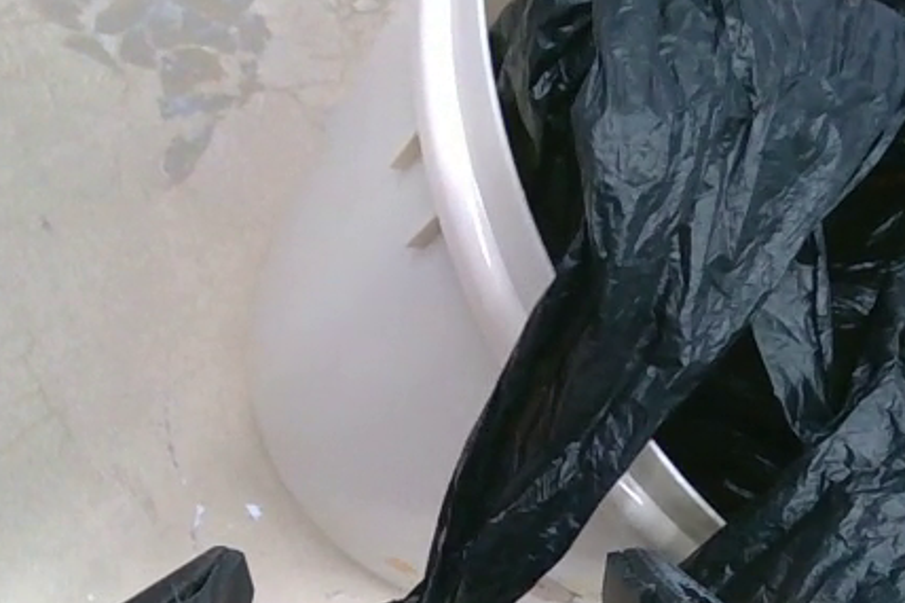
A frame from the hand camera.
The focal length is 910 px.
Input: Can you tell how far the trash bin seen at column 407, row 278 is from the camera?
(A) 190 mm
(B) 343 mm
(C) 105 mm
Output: (A) 190 mm
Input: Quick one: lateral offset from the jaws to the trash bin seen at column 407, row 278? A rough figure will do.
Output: left 9 mm
